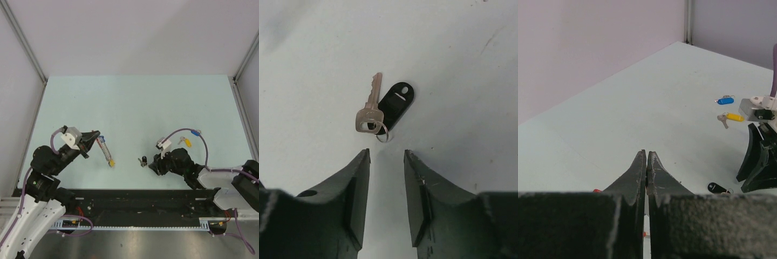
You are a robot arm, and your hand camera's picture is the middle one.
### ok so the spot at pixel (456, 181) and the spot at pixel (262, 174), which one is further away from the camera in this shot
The spot at pixel (262, 174)

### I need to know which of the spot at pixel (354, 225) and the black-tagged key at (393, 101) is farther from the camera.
The black-tagged key at (393, 101)

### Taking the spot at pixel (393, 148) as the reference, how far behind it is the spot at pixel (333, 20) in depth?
0.037 m

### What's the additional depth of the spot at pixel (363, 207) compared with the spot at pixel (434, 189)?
0.032 m

